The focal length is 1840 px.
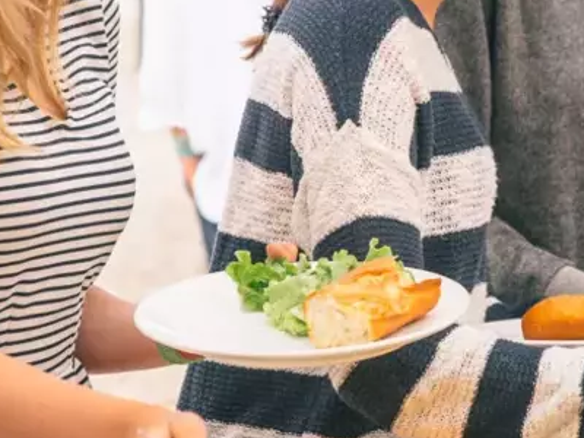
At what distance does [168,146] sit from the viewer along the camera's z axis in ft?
26.1

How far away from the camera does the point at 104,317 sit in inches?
80.7

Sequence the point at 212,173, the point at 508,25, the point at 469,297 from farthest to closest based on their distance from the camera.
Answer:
1. the point at 212,173
2. the point at 508,25
3. the point at 469,297

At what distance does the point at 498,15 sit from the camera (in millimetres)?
2373

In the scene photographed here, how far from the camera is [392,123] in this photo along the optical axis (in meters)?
1.90

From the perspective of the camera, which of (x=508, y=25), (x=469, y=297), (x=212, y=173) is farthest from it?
(x=212, y=173)

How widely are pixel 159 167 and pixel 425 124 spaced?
5.90m

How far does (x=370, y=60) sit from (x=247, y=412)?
0.42 meters

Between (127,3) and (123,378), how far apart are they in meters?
1.32

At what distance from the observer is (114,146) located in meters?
1.97

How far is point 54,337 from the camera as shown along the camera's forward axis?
1962mm

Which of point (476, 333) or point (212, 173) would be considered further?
point (212, 173)

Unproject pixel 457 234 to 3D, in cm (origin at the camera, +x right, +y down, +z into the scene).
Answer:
(18, 2, 199)

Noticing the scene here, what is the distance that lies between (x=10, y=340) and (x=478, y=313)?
52 centimetres

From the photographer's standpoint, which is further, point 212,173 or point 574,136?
point 212,173

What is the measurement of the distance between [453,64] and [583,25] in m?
0.22

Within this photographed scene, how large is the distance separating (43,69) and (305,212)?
0.30m

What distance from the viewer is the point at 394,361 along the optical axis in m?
1.86

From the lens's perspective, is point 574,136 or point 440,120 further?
point 574,136

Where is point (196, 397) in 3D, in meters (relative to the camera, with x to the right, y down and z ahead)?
(-0.11, 0.20, 2.08)

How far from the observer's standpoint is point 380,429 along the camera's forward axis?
2.05 meters

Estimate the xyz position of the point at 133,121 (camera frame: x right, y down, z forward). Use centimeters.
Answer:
(-64, -40, 758)

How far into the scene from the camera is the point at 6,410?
1594 millimetres
